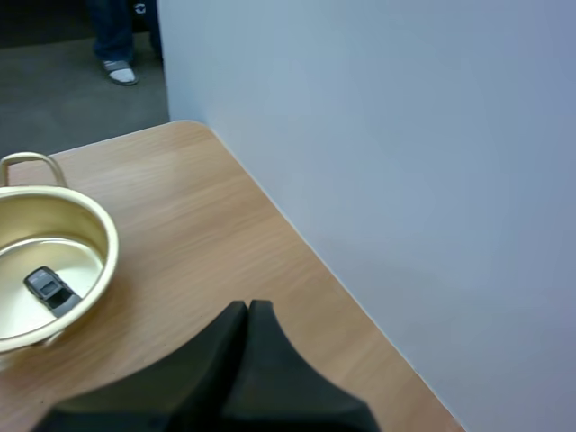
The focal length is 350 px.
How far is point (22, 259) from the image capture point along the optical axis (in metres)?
0.367

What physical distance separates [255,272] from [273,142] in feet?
0.528

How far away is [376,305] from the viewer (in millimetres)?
402

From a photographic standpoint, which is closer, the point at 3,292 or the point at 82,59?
the point at 3,292

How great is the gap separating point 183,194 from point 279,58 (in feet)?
0.717

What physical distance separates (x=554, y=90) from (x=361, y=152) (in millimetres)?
155

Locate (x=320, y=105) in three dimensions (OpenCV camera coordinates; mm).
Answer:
(30, -110, 338)

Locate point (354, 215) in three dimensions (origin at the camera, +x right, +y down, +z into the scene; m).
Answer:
(0.067, -0.004, 0.369)

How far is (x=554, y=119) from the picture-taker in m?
0.194

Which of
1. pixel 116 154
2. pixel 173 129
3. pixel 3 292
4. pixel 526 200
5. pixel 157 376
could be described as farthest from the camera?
pixel 173 129

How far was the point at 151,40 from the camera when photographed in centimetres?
190.2

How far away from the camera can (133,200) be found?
446 millimetres

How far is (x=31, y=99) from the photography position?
156.0 cm

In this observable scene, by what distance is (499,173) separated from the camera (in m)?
0.230

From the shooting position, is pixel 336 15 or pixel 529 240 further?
pixel 336 15

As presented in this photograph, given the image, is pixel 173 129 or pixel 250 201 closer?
pixel 250 201

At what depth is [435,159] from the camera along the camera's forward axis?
264 mm

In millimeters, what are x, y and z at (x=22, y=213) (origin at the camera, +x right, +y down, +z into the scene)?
(-274, -6, 352)

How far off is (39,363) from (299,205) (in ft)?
1.026

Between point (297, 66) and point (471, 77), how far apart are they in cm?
17.4

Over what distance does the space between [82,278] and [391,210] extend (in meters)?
0.328

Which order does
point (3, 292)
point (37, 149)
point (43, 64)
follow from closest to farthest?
point (3, 292), point (37, 149), point (43, 64)

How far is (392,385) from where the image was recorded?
0.378 meters
